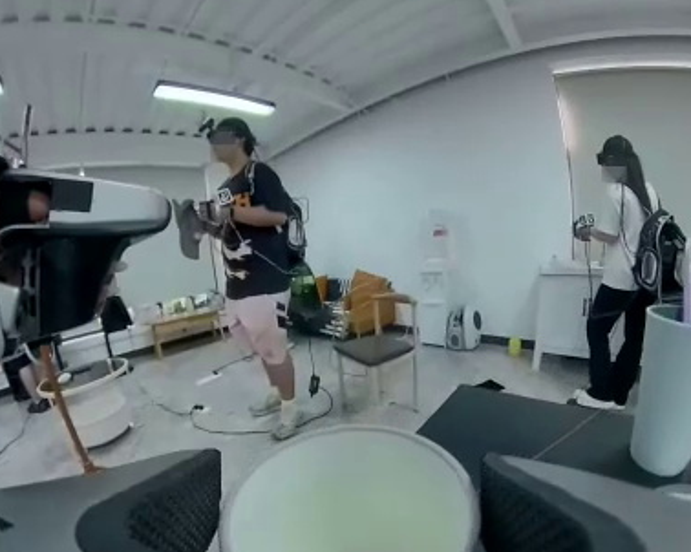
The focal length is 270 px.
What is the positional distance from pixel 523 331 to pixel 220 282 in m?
4.830

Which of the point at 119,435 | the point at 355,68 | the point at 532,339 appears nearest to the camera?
the point at 119,435

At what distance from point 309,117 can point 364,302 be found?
2.994m

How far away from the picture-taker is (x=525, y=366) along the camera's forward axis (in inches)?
86.38

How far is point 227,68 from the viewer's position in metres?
2.330

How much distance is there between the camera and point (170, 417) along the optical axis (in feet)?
6.015

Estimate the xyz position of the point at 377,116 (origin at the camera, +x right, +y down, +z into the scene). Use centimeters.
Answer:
(42.7, -216.2, 352.6)

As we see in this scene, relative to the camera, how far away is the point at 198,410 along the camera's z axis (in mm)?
1951

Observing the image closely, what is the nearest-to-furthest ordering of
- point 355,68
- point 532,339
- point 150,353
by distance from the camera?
point 532,339, point 355,68, point 150,353

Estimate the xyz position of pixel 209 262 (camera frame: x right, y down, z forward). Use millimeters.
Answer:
(-2478, -295, 4765)

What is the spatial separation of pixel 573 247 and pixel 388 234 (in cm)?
217.3

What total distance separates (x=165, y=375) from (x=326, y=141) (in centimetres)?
394.3

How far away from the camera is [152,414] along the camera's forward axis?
1.868 meters

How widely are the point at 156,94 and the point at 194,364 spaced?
2.968 metres

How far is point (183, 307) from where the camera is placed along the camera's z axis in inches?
159.52

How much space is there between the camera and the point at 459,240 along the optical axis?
10.029ft

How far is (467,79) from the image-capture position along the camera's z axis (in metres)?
2.698

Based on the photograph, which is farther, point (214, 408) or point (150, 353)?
point (150, 353)

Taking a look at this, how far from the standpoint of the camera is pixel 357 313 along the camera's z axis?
3272 mm

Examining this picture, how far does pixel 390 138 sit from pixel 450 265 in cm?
183.9

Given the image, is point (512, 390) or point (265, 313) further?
point (512, 390)

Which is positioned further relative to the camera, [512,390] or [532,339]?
[532,339]

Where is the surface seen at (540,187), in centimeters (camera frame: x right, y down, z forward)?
(193.1, -93.7, 242.9)
